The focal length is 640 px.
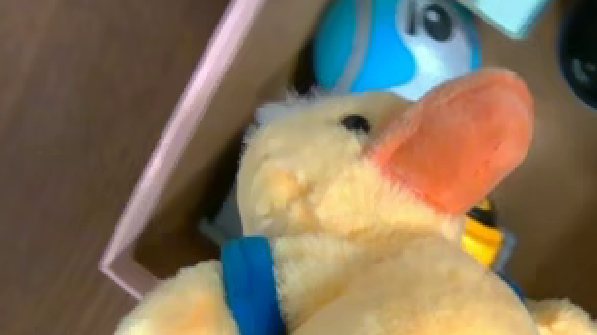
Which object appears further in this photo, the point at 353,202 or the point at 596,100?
the point at 596,100

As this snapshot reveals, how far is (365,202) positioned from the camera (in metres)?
0.11

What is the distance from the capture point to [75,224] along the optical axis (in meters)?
0.35

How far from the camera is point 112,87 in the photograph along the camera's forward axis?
32.3 cm

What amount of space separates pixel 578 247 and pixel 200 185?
0.504ft

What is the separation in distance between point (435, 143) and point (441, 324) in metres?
0.03

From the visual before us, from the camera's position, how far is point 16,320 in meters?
0.38

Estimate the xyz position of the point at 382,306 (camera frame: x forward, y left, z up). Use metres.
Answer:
(0.095, -0.013, -0.021)

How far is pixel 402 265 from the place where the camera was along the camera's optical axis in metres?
0.10

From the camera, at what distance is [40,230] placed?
1.177ft

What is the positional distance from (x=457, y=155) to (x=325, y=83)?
120 mm

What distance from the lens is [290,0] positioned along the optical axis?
201 mm

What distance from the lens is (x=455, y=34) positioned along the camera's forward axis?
0.688 feet

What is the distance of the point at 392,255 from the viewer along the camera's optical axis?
10.6 cm

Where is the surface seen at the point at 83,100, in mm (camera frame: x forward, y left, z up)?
(331, 101, 31)

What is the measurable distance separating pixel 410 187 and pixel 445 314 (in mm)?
27

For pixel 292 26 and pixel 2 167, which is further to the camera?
pixel 2 167

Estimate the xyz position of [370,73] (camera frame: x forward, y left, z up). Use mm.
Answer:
(210, -24, 31)

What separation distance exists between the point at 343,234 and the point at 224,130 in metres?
0.12

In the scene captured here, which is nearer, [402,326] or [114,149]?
[402,326]

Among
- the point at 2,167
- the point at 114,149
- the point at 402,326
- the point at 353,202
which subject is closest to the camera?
the point at 402,326

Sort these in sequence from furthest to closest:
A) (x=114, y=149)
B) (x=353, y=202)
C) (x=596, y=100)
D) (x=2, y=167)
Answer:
(x=2, y=167)
(x=114, y=149)
(x=596, y=100)
(x=353, y=202)
